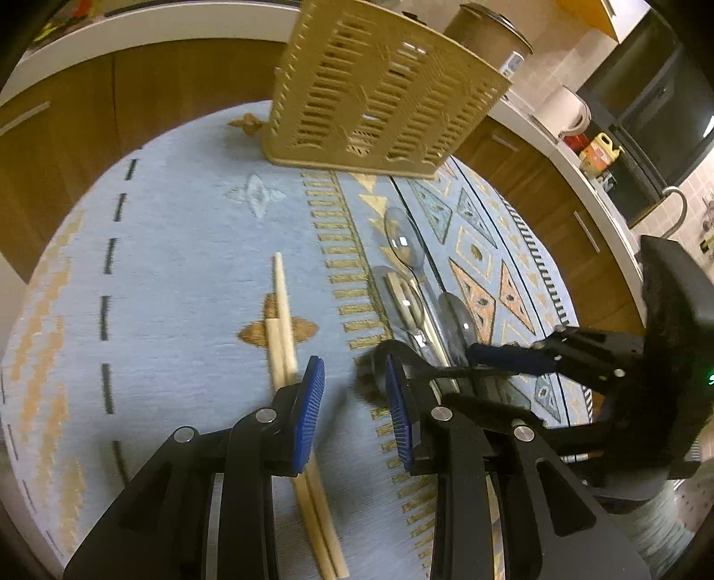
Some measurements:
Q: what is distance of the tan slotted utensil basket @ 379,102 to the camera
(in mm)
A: Approximately 164 millimetres.
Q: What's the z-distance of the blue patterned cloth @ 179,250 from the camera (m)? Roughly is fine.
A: Roughly 0.14 metres.
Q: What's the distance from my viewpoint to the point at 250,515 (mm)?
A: About 41 millimetres from the camera.
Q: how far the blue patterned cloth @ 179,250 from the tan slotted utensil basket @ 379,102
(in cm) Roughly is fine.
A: Straight line: 17 centimetres.
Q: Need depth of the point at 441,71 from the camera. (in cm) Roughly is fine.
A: That's 14 centimetres.
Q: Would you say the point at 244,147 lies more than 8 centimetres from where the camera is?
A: Yep
